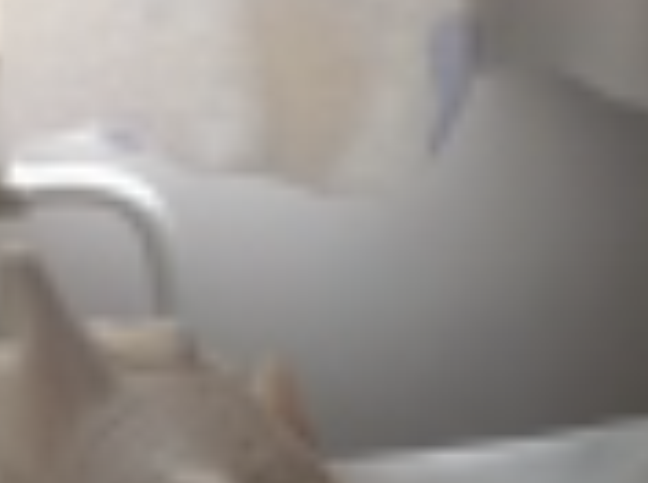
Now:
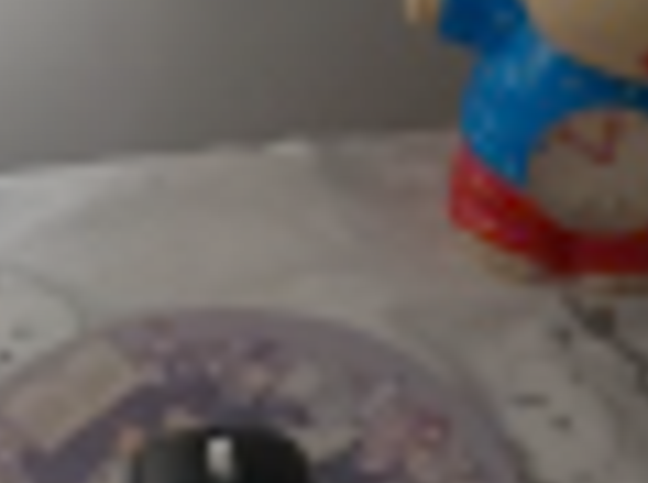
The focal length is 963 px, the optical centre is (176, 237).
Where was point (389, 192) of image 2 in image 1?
out of view
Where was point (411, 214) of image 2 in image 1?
out of view
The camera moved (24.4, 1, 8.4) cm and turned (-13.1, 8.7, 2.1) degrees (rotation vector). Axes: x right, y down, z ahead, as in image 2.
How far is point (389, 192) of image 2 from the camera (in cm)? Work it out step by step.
In image 1: out of view, so can't triangulate
Depth by eye ~ 44.3 cm
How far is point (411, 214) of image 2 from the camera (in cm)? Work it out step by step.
In image 1: out of view, so can't triangulate
Depth by eye ~ 43.1 cm
